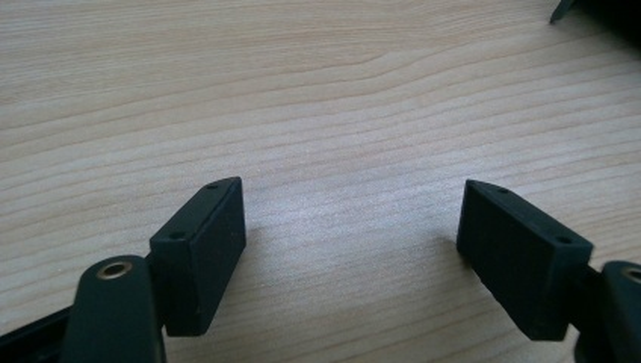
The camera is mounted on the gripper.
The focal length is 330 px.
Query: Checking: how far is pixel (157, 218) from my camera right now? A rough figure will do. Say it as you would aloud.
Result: one hundred thirteen millimetres
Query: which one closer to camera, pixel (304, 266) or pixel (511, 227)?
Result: pixel (511, 227)
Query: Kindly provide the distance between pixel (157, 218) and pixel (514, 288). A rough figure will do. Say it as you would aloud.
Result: one hundred seven millimetres
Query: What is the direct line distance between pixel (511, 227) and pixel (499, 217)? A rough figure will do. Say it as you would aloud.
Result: five millimetres
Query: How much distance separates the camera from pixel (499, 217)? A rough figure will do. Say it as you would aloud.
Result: seventy-five millimetres
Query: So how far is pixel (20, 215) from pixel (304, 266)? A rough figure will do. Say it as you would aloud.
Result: one hundred millimetres
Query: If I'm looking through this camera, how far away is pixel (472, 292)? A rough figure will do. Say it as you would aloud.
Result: one hundred two millimetres
